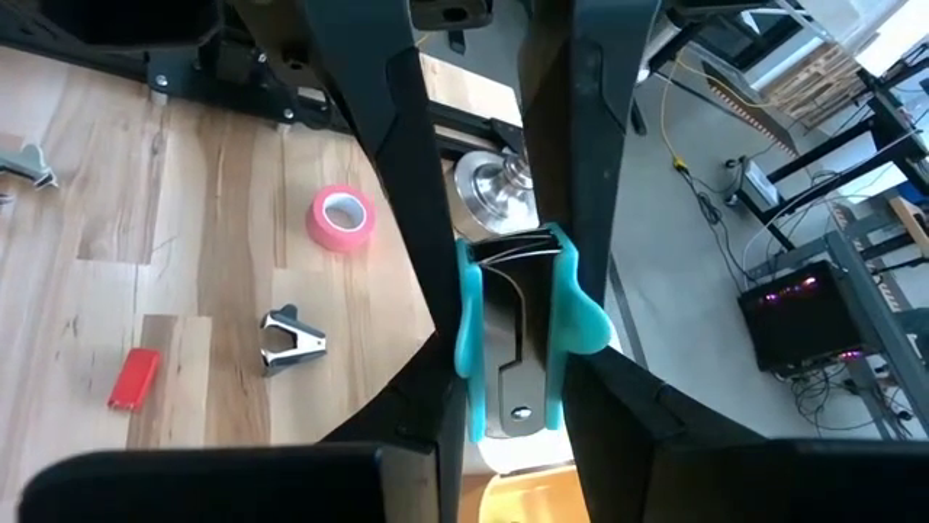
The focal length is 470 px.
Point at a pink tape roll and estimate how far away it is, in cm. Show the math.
Position in the image: (340, 202)
Edges: (312, 205), (370, 234)
Span in the image = √((370 - 312)² + (234 - 205)²) = 65 px
Real span ≈ 6.1 cm
Depth = focal length × real span / span in the image = 470 × 6.1 / 65 = 44.1 cm
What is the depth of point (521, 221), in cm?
57.0
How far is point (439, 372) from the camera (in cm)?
8.0
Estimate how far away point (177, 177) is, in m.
0.401
